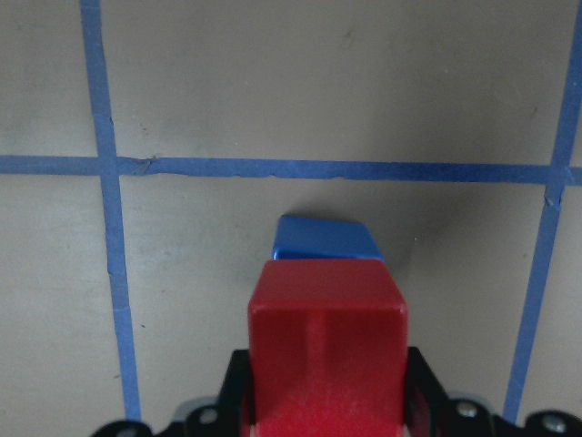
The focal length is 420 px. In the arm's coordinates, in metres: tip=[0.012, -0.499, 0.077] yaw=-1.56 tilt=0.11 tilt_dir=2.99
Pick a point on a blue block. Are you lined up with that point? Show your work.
Blue block: pixel (323, 238)
Where the gripper would land: (323, 370)
Gap right in the picture ~ 0.003 m
Gap up in the picture ~ 0.038 m
Picture right, in the arm's axes = (cos(yaw), sin(yaw)) = (cos(-1.56), sin(-1.56)) = (0.011, -1.000)
Picture up, in the arm's axes = (-sin(yaw), cos(yaw)) = (1.000, 0.011)
Move = gap right * picture right + gap up * picture up = 0.003 * (0.011, -1.000) + 0.038 * (1.000, 0.011) = (0.038, -0.003) m
Goal = tip + move = (0.012, -0.499) + (0.038, -0.003) = (0.050, -0.502) m
Length of the move = sqrt(0.038**2 + (-0.003)**2) = 0.038 m
Lined up (within 0.02 m)? 0.038 >= 0.02, so no
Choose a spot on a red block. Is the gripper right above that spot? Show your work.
Red block: pixel (326, 356)
Where the gripper would land: (323, 370)
Gap right in the picture ~ 0.000 m
Gap up in the picture ~ 0.018 m
Picture right, in the arm's axes = (cos(yaw), sin(yaw)) = (cos(-1.56), sin(-1.56)) = (0.011, -1.000)
Picture up, in the arm's axes = (-sin(yaw), cos(yaw)) = (1.000, 0.011)
Move = gap right * picture right + gap up * picture up = 0.000 * (0.011, -1.000) + 0.018 * (1.000, 0.011) = (0.018, 0.000) m
Goal = tip + move = (0.012, -0.499) + (0.018, 0.000) = (0.030, -0.499) m
Length of the move = sqrt(0.018**2 + 0.000**2) = 0.018 m
Lined up (within 0.02 m)? 0.018 < 0.02, so yes
